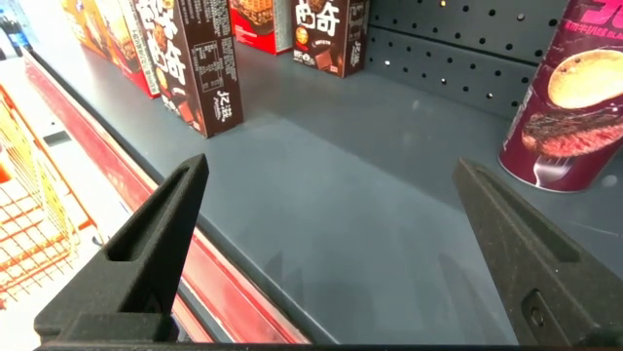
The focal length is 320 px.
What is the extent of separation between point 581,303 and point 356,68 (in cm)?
40.0

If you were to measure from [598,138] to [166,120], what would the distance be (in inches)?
14.66

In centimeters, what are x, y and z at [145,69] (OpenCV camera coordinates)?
(-17.4, -11.1, 33.5)

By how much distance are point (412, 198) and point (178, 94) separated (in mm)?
234

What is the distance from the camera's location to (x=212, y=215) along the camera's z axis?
236 mm

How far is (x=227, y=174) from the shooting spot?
0.271 meters

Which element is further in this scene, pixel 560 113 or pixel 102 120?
pixel 102 120

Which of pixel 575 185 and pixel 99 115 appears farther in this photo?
pixel 99 115

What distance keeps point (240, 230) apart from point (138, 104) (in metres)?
0.234

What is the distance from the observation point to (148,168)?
286 millimetres

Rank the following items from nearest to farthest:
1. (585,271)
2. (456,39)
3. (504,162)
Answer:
(585,271) < (504,162) < (456,39)

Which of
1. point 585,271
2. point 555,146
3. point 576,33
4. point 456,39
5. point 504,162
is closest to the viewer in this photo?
point 585,271

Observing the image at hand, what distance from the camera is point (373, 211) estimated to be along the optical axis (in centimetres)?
23.9

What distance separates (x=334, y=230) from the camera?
22.5 centimetres

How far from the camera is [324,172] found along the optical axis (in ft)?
0.896

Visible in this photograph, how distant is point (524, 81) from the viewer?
317 mm

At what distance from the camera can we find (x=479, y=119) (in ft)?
1.112

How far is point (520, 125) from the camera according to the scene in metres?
0.254

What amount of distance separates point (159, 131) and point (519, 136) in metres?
0.329

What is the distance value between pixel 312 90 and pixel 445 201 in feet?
0.706

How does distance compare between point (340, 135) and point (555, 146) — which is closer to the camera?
point (555, 146)

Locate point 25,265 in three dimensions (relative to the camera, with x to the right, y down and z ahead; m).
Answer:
(-0.974, 0.311, 1.080)

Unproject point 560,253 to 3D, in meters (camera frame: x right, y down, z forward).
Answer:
(0.064, 0.020, 0.081)
